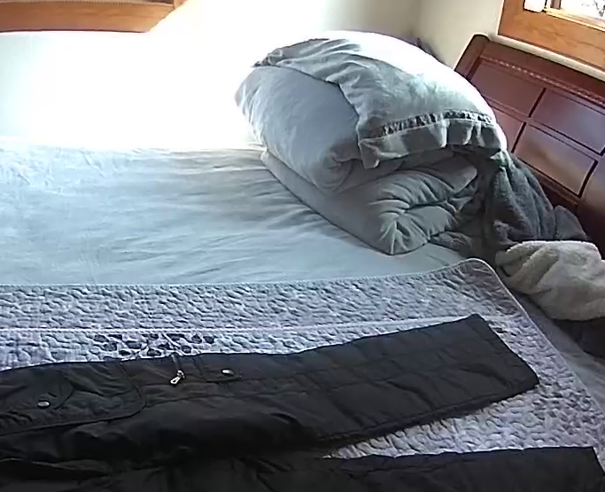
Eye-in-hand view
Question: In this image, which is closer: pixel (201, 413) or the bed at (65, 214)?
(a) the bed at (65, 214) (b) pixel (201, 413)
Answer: b

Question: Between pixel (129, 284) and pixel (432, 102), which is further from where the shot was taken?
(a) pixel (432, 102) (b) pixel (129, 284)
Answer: a

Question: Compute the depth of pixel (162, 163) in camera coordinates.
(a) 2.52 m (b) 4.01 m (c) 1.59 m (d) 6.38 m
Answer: c

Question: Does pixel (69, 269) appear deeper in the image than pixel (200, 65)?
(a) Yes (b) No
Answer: b

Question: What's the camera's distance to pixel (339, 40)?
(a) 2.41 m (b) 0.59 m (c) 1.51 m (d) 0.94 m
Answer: c

